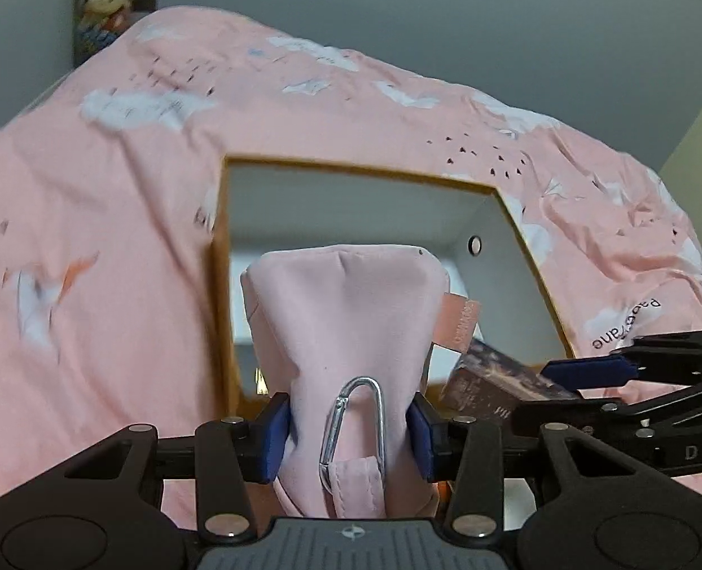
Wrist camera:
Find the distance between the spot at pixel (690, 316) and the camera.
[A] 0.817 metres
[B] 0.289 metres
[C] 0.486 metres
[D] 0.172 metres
C
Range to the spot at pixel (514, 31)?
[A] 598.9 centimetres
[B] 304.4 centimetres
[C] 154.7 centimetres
C
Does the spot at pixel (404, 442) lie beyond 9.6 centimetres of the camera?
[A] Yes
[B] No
A
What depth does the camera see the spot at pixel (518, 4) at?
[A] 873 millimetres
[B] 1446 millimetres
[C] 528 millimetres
B
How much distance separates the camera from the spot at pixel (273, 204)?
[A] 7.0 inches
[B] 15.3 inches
B
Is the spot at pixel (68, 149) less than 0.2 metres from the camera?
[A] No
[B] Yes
A
